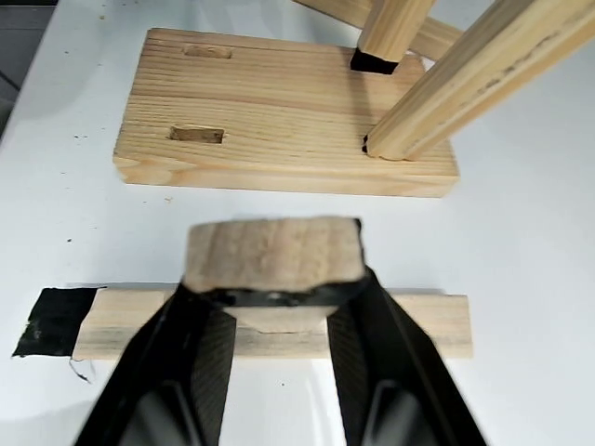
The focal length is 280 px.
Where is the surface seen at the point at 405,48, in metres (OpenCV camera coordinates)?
(0.087, -0.147, 0.218)

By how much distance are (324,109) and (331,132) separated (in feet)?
0.071

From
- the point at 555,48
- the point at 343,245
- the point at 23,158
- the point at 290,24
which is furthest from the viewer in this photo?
the point at 290,24

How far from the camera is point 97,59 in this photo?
0.236 meters

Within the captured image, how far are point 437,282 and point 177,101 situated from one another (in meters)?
0.216

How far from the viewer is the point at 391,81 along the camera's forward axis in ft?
0.739

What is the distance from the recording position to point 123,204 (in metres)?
0.190

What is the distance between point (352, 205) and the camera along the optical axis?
8.04 inches

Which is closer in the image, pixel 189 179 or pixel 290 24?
pixel 189 179

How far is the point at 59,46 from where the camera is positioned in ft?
0.783

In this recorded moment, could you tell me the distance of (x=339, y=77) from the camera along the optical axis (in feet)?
0.727

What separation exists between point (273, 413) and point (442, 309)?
10.8 centimetres

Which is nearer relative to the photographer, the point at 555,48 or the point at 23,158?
the point at 555,48

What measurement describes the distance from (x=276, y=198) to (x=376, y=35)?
14.6 cm

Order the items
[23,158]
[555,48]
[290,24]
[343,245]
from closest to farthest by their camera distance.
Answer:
[343,245] → [555,48] → [23,158] → [290,24]

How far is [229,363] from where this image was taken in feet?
0.274

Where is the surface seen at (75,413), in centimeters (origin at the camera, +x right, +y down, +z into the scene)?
(-10.9, 8.8, 14.0)

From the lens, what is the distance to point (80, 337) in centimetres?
14.2

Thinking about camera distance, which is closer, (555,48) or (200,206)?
(555,48)

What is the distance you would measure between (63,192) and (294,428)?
204mm

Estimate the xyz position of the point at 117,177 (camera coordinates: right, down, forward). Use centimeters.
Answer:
(-12.2, -4.4, 19.8)

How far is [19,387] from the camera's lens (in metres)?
0.142

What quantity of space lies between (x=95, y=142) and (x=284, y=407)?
0.218m
